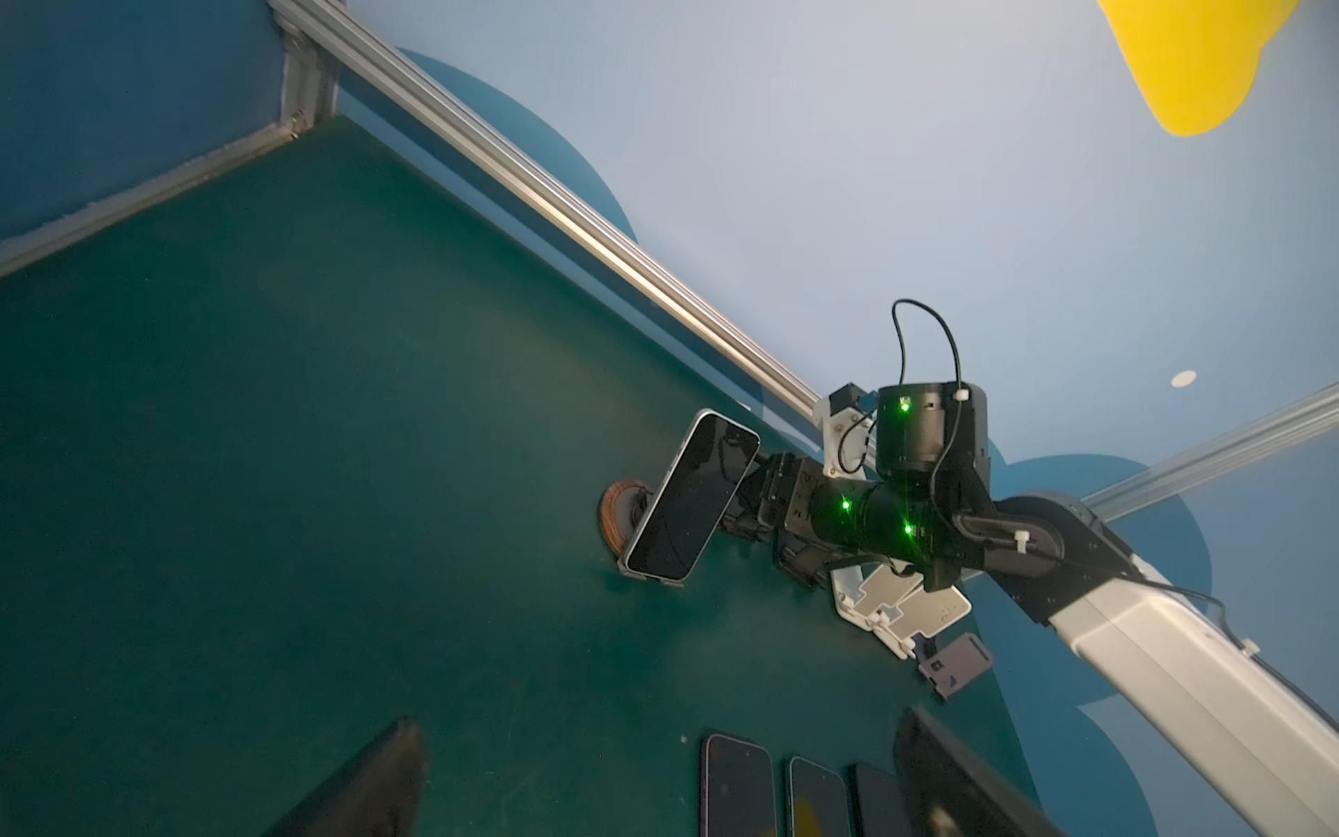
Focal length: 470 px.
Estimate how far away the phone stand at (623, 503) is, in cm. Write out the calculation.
Real span ≈ 6.4 cm
Edges: (605, 541), (635, 480)
Span in the image = √((635 - 605)² + (541 - 480)²) = 68 px
Distance from the camera = focal length × real span / span in the image = 470 × 6.4 / 68 = 44.2 cm
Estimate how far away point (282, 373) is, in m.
0.313
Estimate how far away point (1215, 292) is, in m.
0.532
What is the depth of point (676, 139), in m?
0.478
